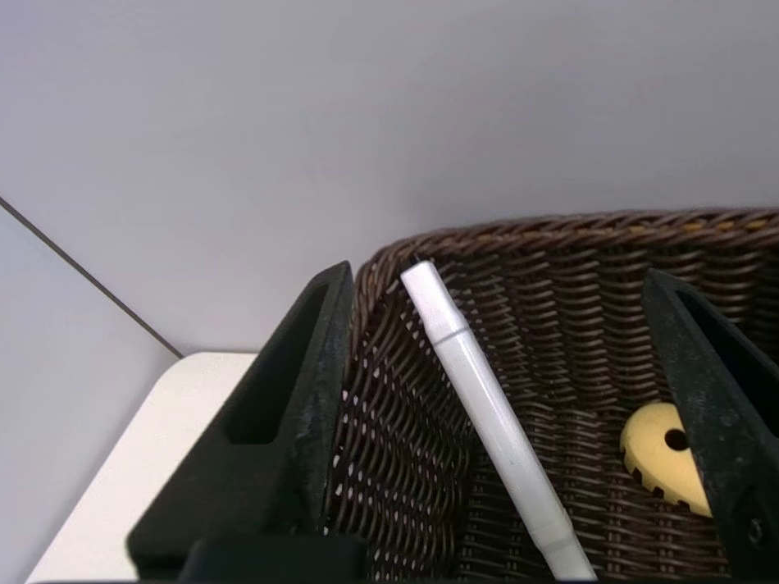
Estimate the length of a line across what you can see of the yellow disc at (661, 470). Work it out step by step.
Actual size: about 4.1 cm
Opposite edges: (640, 407), (673, 505)
Size in the image = sqrt((673 - 640)^2 + (505 - 407)^2) = 103 px
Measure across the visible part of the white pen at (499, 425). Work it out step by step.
Actual size: about 1.7 cm
Opposite edges: (479, 436), (517, 416)
Size in the image = sqrt((517 - 479)^2 + (436 - 416)^2) = 43 px
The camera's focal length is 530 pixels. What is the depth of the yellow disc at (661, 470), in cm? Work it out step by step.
Distance from the camera = focal length * actual size / size in the image = 530 * 4.1 / 103 = 21.1 cm
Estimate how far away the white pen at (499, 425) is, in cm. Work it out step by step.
Distance from the camera = focal length * actual size / size in the image = 530 * 1.7 / 43 = 21.0 cm
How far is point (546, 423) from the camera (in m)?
0.264
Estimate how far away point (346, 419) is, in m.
0.195
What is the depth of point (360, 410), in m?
0.202
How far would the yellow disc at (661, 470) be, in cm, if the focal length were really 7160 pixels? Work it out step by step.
Distance from the camera = focal length * actual size / size in the image = 7160 * 4.1 / 103 = 285.0 cm
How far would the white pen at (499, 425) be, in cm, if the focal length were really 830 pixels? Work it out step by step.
Distance from the camera = focal length * actual size / size in the image = 830 * 1.7 / 43 = 32.8 cm
